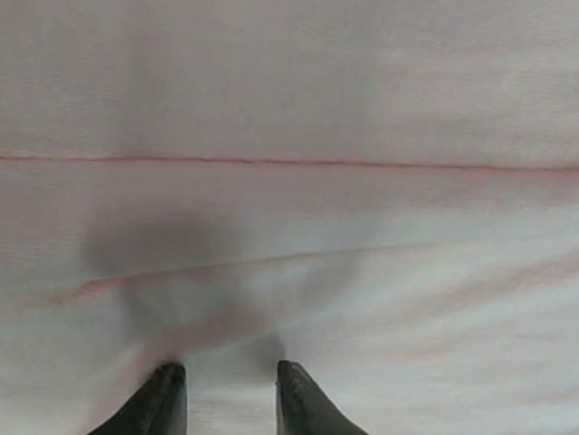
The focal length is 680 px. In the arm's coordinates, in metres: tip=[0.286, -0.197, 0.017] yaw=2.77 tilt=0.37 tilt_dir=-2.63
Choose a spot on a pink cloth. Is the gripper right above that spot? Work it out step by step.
Pink cloth: at (16, 139)
Where the gripper would land: (226, 373)
Offset right in the picture: about -0.035 m
Offset up in the picture: about 0.059 m
Picture right, in the arm's axes = (cos(yaw), sin(yaw)) = (cos(2.77), sin(2.77)) = (-0.932, 0.363)
Picture up, in the arm's axes = (-sin(yaw), cos(yaw)) = (-0.363, -0.932)
Move = offset right * picture right + offset up * picture up = -0.035 * (-0.932, 0.363) + 0.059 * (-0.363, -0.932) = (0.011, -0.068) m
Goal = tip + move = (0.286, -0.197) + (0.011, -0.068) = (0.297, -0.265) m
Distance to move = sqrt(0.011^2 + (-0.068)^2) = 0.069 m
Lined up (within 0.02 m)? 0.069 >= 0.02, so no
